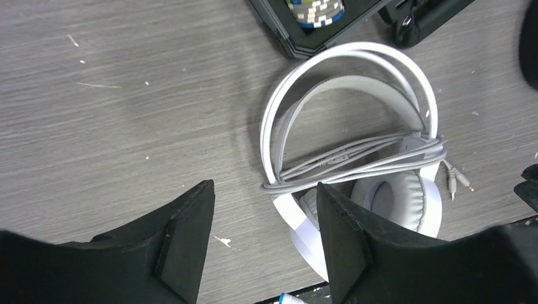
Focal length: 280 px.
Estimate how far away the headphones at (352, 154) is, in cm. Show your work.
True size ~ 17.4 cm
Edge pixels: (263, 191), (437, 120)
Apparent size = sqrt((437 - 263)**2 + (191 - 120)**2) = 188 px
Distance from the camera = focal length * true size / apparent size = 280 * 17.4 / 188 = 25.9 cm
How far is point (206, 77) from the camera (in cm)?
26.3
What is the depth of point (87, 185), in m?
0.270
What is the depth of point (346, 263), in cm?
9.3
